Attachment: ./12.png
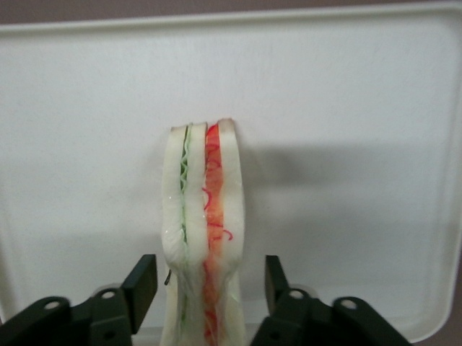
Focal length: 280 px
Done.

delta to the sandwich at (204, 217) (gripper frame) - Left 0.4 centimeters; up 3.0 centimeters; back 0.1 centimeters.
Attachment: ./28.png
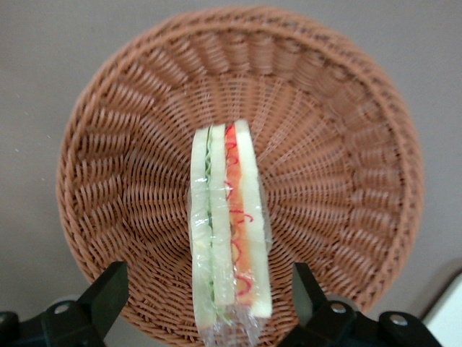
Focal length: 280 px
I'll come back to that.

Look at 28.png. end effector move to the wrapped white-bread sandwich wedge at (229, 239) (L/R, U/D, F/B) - Right 1.0 centimeters; up 1.1 centimeters; forward 1.4 centimeters.
